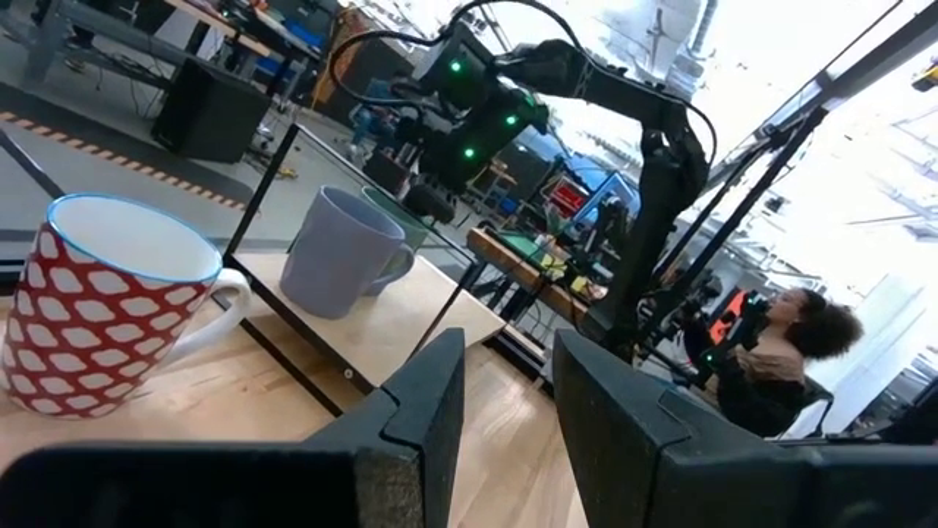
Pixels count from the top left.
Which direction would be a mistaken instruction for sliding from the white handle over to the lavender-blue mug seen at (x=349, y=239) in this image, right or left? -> Left.
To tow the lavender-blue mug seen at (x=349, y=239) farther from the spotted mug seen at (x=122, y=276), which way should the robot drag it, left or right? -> Right.
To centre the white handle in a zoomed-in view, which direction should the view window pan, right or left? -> Left.
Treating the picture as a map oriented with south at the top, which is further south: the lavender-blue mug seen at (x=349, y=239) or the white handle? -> The lavender-blue mug.
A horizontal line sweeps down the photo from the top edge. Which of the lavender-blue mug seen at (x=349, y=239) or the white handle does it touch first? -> The lavender-blue mug.
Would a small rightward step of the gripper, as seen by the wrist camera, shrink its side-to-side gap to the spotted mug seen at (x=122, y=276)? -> No.
